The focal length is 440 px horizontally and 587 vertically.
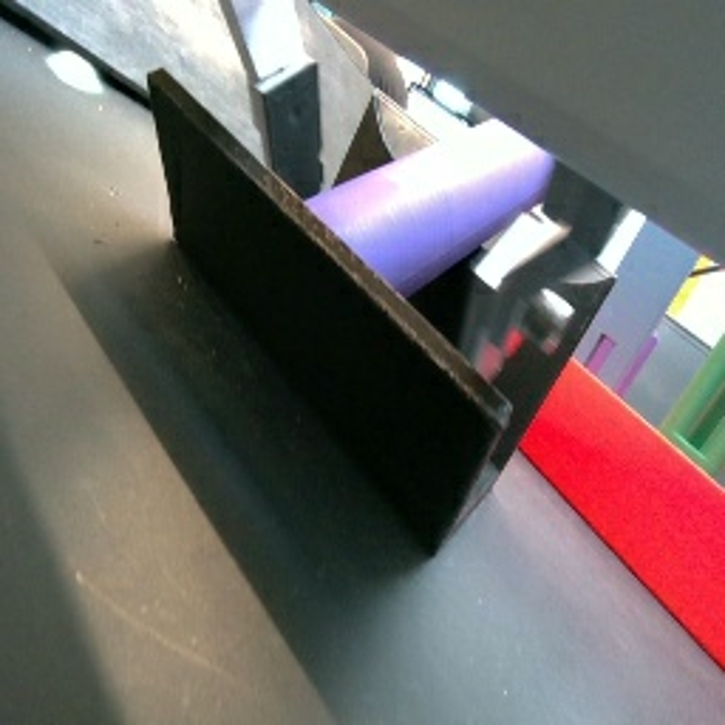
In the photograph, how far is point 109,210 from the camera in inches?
5.50

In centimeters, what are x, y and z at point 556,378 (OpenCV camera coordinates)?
(7.6, 0.4, 16.6)

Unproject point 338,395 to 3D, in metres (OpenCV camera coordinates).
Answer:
(-0.004, 0.006, 0.113)

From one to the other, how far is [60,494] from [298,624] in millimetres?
38

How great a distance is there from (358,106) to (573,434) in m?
0.490

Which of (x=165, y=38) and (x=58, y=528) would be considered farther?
(x=165, y=38)

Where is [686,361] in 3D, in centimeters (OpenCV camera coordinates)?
(38.2, -0.1, 50.4)

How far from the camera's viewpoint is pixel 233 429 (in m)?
0.097

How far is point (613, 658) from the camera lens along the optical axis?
0.441ft

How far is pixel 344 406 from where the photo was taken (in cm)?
11.3

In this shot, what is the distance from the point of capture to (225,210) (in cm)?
12.0

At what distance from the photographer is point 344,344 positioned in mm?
103

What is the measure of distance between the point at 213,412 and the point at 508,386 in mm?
118

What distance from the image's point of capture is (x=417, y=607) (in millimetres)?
92

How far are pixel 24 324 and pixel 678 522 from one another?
26.3cm

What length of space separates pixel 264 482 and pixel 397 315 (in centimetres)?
3.7

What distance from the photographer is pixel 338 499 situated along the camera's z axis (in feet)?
0.337

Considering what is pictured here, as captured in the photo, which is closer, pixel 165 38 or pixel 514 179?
pixel 514 179

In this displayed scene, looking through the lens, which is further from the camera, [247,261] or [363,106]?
[363,106]

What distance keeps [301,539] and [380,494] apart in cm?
3.5

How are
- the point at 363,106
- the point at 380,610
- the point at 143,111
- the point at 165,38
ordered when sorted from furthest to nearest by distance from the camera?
the point at 363,106 > the point at 165,38 > the point at 143,111 > the point at 380,610

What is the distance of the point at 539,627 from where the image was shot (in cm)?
11.9

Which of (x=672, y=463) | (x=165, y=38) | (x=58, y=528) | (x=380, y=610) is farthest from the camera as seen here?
(x=165, y=38)
